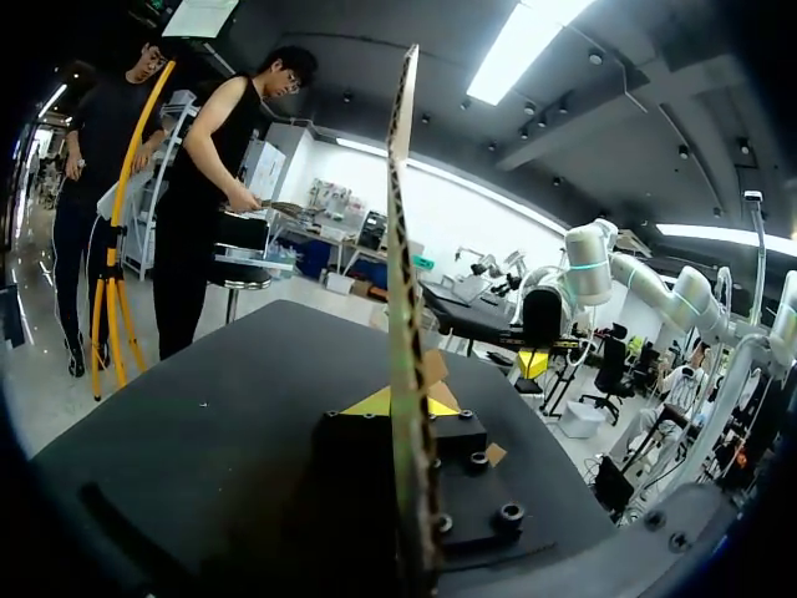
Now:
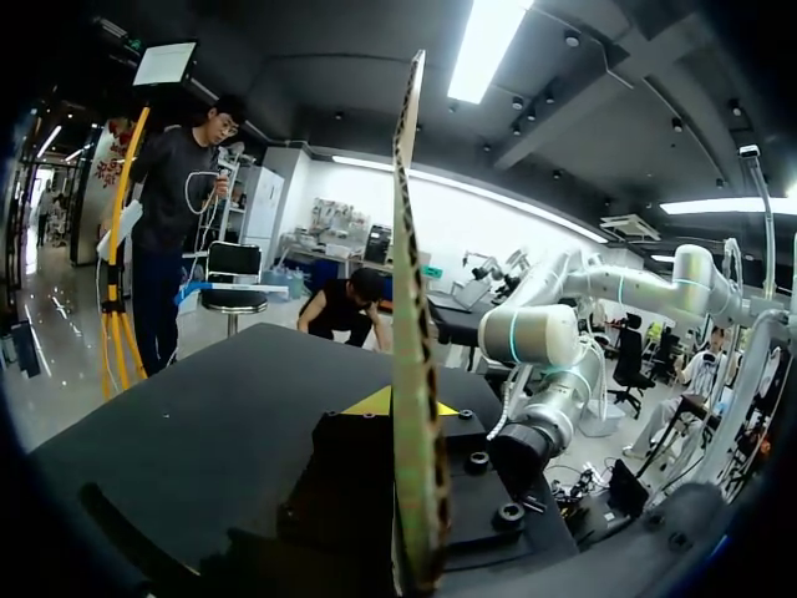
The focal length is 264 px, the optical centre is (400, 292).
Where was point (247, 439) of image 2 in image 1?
[306, 426]
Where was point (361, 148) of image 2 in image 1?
[366, 134]
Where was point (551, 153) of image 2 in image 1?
[554, 161]
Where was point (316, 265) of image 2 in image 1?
[309, 246]
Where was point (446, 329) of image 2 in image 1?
[446, 321]
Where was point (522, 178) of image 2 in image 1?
[522, 181]
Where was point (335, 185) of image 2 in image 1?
[336, 167]
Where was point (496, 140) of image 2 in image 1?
[502, 141]
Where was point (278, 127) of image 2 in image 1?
[285, 104]
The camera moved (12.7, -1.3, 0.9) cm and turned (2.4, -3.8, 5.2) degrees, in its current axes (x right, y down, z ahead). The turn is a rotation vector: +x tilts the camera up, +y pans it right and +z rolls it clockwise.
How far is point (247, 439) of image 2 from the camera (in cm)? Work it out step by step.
Same point in image 1: (306, 426)
Lens distortion: too large to triangulate
Depth by eye ~ 27.4 cm
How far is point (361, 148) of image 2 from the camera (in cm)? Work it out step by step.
Same point in image 1: (366, 134)
Lens distortion: too large to triangulate
Depth by eye ~ 416.9 cm
